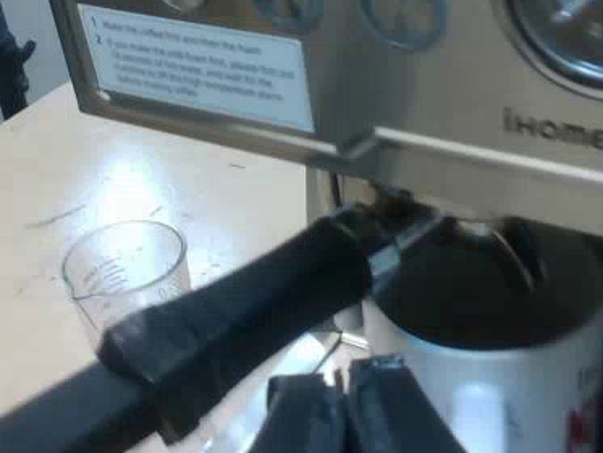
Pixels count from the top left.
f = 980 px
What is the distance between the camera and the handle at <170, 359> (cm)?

Roughly 23.9 cm.

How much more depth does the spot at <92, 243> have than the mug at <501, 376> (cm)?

Roughly 13.8 cm.

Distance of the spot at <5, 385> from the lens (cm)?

Roughly 53.1 cm.

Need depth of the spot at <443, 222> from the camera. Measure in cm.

Roughly 29.6 cm.

